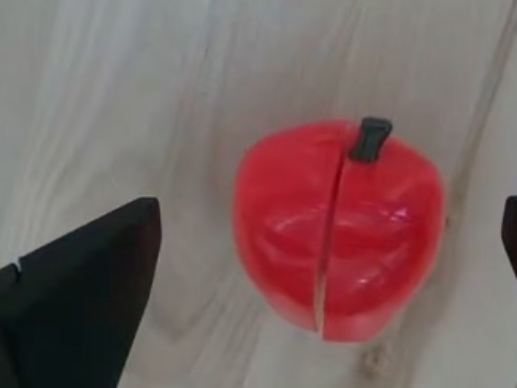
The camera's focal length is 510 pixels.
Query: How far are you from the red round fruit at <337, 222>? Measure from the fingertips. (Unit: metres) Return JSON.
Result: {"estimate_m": 0.009}
